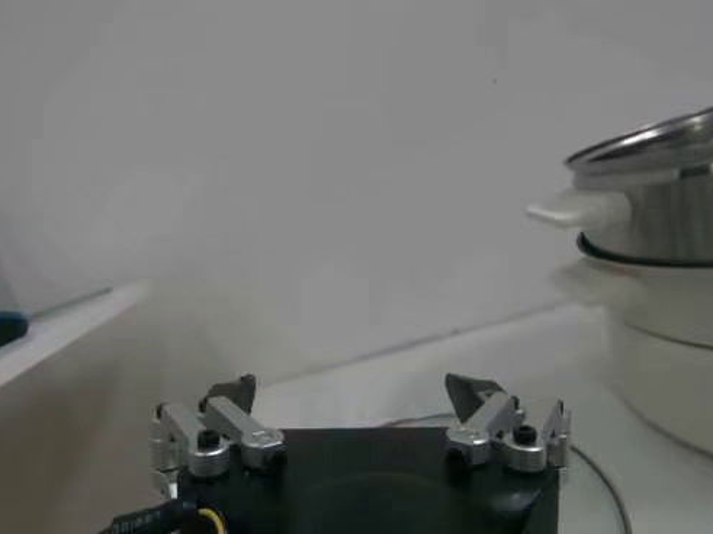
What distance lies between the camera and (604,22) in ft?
2.05

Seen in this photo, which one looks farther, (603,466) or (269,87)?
(269,87)

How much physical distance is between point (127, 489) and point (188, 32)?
2.322ft

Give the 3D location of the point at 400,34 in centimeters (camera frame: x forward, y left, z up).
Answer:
(62.5, -5.5, 30.2)

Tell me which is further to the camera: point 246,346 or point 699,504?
point 246,346

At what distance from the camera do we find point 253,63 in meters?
0.63

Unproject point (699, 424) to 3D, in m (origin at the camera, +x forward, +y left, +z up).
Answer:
(0.341, -0.237, -0.109)

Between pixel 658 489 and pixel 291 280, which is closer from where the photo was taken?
pixel 658 489

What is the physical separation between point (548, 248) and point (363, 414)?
13.78 inches

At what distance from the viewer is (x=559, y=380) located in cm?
49.9

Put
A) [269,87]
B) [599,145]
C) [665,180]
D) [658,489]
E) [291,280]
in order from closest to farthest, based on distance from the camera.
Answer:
[665,180]
[658,489]
[599,145]
[269,87]
[291,280]

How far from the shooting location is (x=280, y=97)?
0.64 meters

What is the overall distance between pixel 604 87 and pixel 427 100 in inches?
9.04

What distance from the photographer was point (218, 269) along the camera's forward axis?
0.68 meters

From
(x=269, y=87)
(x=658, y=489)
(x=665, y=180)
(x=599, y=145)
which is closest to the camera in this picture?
(x=665, y=180)

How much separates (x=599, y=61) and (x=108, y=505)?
991mm

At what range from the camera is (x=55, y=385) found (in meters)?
0.71

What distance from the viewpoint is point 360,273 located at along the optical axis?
684mm

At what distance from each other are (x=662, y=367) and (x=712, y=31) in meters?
0.51

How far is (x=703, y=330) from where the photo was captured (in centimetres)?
31.5

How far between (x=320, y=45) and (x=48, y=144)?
1.323 ft

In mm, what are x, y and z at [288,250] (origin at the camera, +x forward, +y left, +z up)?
(677, 98, 24)

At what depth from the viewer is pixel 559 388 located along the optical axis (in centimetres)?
48.7
